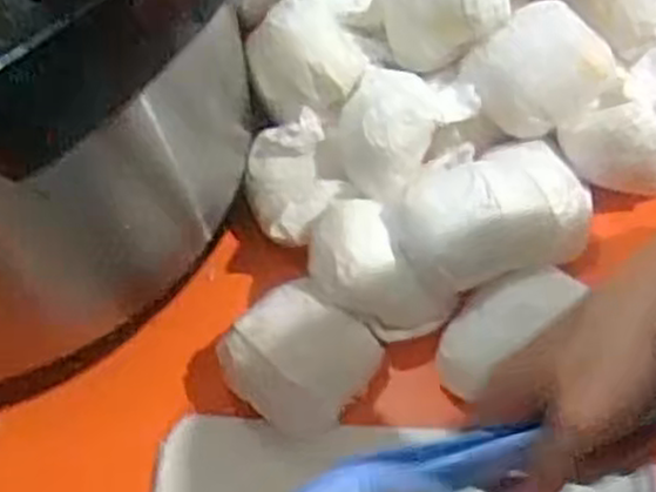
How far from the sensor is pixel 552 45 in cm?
56.0

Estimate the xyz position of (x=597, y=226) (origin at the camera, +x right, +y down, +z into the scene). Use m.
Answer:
(0.183, -0.013, 0.594)

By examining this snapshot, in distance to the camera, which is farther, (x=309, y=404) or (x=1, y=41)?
(x=309, y=404)

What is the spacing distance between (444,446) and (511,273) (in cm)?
16.0

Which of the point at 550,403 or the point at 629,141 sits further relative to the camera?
the point at 629,141

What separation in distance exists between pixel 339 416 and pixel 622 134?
244 millimetres

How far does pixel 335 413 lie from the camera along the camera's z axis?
0.53 metres

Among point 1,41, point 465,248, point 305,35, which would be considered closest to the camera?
point 1,41

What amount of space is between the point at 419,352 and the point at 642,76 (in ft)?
0.78

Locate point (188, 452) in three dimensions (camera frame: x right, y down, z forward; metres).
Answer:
(-0.081, 0.120, 0.521)

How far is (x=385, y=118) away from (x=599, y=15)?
0.626 ft

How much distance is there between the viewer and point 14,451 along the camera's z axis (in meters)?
0.56

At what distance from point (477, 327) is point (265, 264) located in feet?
0.52

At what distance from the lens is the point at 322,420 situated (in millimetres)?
530

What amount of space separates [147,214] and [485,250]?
20.4cm

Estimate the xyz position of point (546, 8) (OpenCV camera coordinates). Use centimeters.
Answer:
(14.1, -15.4, 56.4)

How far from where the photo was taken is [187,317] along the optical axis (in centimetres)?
60.3

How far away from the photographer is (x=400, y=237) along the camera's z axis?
1.675 ft

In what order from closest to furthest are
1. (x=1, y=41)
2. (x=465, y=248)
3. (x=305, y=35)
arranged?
1. (x=1, y=41)
2. (x=465, y=248)
3. (x=305, y=35)

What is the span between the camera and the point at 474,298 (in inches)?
20.57

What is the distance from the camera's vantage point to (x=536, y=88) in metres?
0.56

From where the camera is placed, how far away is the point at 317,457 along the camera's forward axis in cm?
52.3

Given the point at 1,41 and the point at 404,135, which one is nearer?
the point at 1,41
